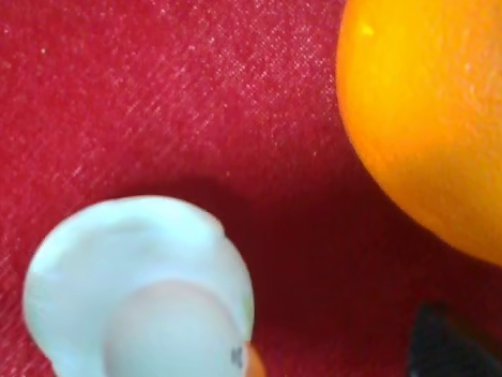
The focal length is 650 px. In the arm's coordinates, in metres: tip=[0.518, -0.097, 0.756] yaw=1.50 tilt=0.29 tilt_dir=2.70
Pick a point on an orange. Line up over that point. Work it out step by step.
Orange: at (439, 90)
Where the gripper would land: (205, 348)
Error right in the image: about 0.030 m
Error up in the image: about 0.047 m
Image right, in the arm's axes = (cos(yaw), sin(yaw)) = (cos(1.50), sin(1.50)) = (0.071, 0.997)
Image up, in the arm's axes = (-sin(yaw), cos(yaw)) = (-0.997, 0.071)
Move = error right * image right + error up * image up = 0.030 * (0.071, 0.997) + 0.047 * (-0.997, 0.071) = (-0.045, 0.033) m
Target = tip + move = (0.518, -0.097) + (-0.045, 0.033) = (0.473, -0.064) m
Length of the move = sqrt((-0.045)^2 + 0.033^2) = 0.056 m
Already lined up (within 0.02 m)? 0.056 >= 0.02, so no
